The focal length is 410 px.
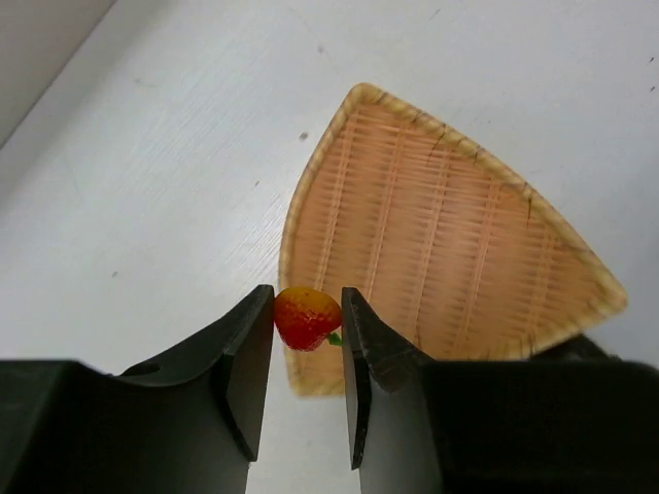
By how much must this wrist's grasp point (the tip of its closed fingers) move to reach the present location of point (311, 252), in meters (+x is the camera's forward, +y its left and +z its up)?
(0.166, 0.003, 0.015)

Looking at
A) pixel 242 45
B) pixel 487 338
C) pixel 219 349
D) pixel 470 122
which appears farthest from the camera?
pixel 242 45

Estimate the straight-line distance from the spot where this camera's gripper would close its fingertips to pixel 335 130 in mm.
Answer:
180

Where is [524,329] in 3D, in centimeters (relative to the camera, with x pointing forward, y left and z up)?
(27.4, -13.9, -5.4)

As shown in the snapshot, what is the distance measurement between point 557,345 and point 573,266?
54 mm

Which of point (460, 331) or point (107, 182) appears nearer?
point (460, 331)

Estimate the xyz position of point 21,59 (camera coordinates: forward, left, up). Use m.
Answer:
(0.330, 0.248, 0.158)

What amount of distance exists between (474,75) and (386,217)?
0.131 m

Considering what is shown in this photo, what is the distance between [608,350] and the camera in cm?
30.1

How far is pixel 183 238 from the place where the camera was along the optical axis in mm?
346

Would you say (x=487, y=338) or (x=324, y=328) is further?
(x=487, y=338)

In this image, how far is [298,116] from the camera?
1.091ft

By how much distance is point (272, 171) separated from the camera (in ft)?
1.100

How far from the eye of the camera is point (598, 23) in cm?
30.2

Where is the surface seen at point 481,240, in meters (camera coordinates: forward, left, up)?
(0.299, -0.118, 0.008)

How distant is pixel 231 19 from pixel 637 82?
0.323 metres

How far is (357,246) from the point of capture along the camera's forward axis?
0.318 metres

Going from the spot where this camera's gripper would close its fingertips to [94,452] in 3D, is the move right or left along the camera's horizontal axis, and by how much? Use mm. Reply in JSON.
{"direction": "left", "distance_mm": 18}

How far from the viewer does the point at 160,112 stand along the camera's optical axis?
1.142 ft

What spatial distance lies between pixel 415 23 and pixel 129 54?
0.808 feet

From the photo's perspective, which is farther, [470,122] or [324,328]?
[470,122]

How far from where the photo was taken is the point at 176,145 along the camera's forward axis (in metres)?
0.346

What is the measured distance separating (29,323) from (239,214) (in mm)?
223

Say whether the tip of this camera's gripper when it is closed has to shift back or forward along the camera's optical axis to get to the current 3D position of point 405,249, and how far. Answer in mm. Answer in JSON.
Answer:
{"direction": "forward", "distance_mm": 164}

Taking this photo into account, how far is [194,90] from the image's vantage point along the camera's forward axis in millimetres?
344

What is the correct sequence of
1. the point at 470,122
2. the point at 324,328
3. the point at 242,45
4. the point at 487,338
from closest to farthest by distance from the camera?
the point at 324,328 → the point at 487,338 → the point at 470,122 → the point at 242,45

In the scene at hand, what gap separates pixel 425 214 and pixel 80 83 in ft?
1.060
